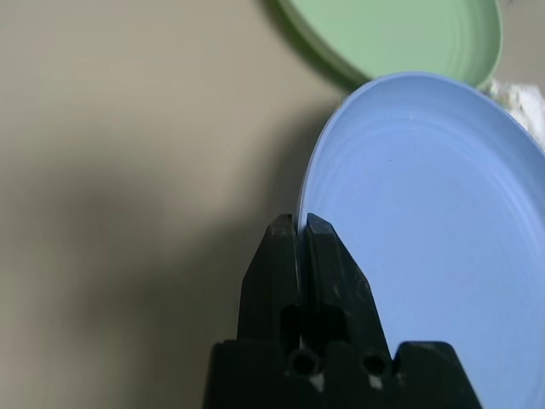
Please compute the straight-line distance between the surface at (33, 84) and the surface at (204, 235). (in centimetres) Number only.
10.0

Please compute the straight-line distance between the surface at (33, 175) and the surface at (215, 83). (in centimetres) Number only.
9.6

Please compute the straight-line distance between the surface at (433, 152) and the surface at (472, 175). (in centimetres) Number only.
2.7

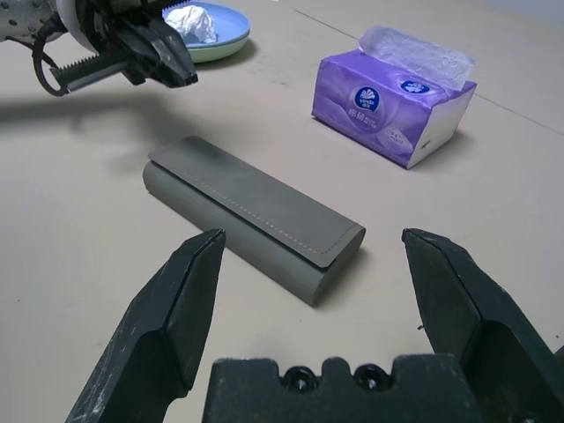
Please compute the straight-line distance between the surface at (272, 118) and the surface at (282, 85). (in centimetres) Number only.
8.9

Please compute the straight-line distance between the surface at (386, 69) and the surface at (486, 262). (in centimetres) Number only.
18.7

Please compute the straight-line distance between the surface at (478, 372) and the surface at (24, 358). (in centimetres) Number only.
18.6

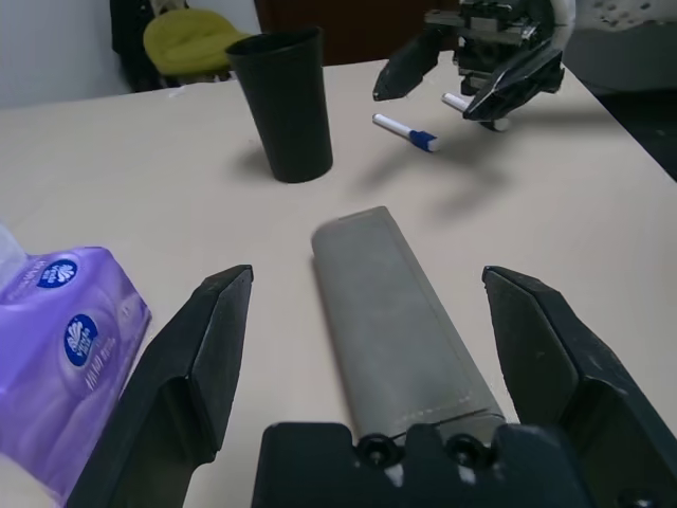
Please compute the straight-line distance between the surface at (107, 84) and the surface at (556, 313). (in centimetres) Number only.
232.8

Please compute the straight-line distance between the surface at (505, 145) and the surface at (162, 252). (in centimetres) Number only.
31.0

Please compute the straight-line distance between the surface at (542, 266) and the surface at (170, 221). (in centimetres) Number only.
29.8

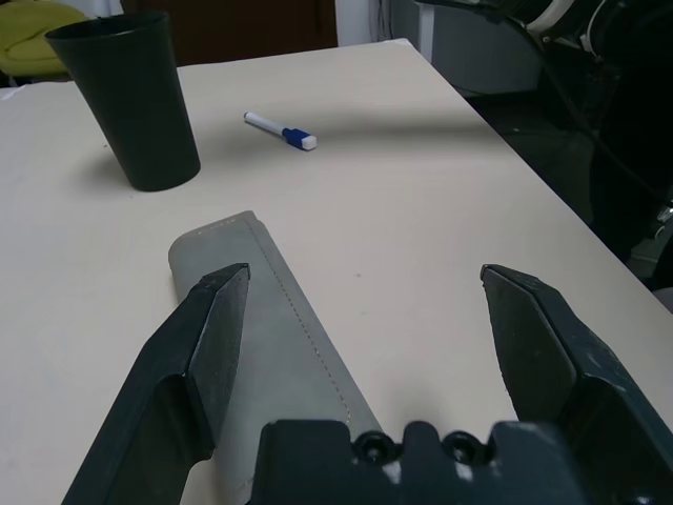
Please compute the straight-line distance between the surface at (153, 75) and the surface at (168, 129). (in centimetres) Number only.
4.1

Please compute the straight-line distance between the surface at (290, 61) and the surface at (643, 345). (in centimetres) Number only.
55.7

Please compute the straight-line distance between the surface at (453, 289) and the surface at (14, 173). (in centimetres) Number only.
41.1

